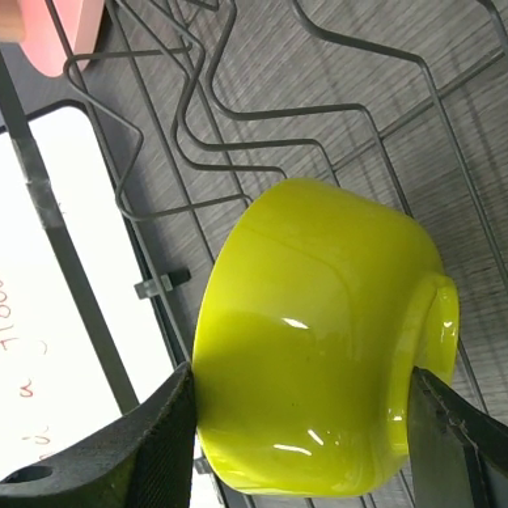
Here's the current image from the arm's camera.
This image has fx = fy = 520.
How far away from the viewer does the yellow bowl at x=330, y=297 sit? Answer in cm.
roughly 13.0 cm
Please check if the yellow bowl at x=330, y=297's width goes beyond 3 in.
no
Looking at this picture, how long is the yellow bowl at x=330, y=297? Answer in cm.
roughly 8.7 cm
